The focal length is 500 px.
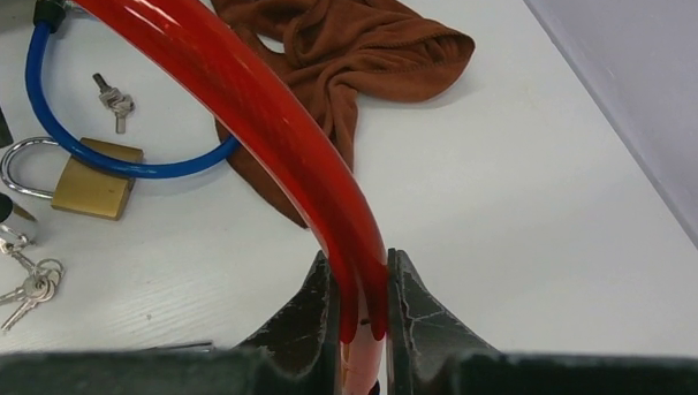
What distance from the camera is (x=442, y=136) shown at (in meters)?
0.531

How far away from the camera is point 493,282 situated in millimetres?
462

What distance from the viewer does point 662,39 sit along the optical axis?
21.38 inches

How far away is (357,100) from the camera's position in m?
0.528

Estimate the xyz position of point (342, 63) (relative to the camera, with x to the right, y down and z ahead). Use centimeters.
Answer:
(-0.6, -13.3, 49.8)

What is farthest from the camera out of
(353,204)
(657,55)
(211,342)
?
(657,55)

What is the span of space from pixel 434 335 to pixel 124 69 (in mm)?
486

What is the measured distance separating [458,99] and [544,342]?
0.904ft

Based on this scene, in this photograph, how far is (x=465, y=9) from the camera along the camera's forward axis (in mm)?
638

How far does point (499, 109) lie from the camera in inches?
22.32

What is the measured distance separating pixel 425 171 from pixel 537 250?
138 millimetres

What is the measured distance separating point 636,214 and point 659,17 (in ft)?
0.731

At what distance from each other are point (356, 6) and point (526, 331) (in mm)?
383

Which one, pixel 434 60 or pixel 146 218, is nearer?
pixel 146 218

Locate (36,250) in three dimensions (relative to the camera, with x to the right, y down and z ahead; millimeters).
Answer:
(-240, 41, 393)

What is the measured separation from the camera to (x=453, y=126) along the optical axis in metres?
0.541

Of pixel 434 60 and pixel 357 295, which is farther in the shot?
pixel 434 60

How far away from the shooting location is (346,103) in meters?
0.486

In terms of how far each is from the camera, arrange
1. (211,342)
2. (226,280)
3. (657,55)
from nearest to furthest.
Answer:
(211,342) < (226,280) < (657,55)

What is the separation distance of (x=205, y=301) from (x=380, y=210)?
0.176m

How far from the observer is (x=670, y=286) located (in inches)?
19.82

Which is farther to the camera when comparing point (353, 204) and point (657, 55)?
point (657, 55)

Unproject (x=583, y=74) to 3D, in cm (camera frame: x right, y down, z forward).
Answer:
(30.5, -16.0, 63.1)
